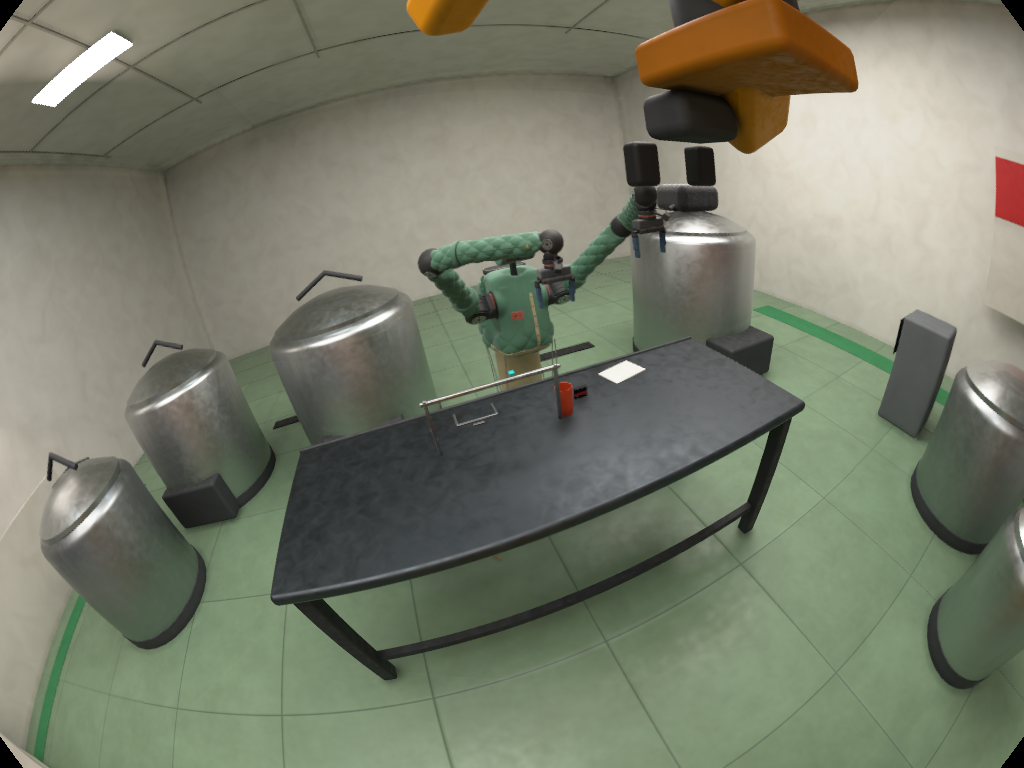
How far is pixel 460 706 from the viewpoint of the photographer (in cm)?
115.2

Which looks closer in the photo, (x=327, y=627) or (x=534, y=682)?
(x=327, y=627)

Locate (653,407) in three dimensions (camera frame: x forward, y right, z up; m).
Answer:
(1.414, 0.562, -0.093)

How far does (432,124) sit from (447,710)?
7784mm

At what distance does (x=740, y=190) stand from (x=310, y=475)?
6.484 m

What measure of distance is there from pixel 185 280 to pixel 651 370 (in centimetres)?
813.5

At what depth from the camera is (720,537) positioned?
168.8 cm

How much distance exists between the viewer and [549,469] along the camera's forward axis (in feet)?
3.966

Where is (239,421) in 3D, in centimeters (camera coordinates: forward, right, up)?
(245.9, -219.8, -30.2)

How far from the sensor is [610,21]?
3.396 metres

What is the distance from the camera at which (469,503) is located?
44.23 inches

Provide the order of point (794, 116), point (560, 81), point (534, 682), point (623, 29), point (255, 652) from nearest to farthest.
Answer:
1. point (534, 682)
2. point (255, 652)
3. point (794, 116)
4. point (623, 29)
5. point (560, 81)

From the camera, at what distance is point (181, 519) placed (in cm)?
209.6

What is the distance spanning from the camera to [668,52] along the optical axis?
604 mm

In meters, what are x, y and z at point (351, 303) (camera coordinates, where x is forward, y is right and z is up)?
(2.356, -1.094, 0.549)

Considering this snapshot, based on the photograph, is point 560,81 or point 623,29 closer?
point 623,29

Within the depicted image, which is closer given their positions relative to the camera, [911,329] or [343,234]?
[911,329]

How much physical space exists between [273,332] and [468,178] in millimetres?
4881

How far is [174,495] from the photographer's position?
6.584ft

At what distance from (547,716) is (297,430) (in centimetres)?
335.6

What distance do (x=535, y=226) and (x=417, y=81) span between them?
150.20 inches

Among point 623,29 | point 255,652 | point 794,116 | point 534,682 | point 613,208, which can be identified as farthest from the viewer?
point 613,208

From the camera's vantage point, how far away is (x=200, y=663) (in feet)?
3.858
